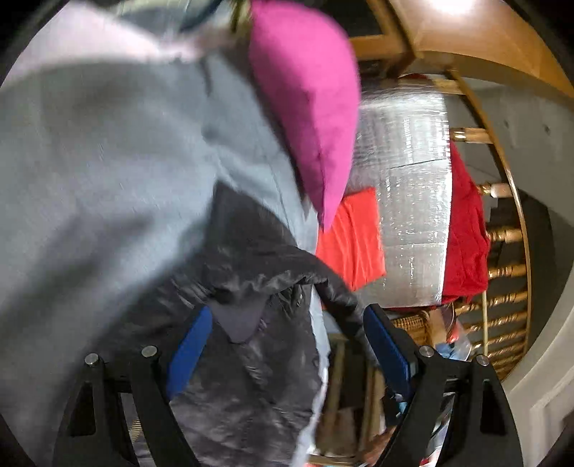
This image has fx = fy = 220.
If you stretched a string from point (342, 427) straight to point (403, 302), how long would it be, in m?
approximately 0.712m

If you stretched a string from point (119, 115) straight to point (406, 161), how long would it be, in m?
approximately 0.868m

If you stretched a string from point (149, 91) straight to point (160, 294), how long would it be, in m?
approximately 0.214m

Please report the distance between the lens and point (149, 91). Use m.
approximately 0.160m

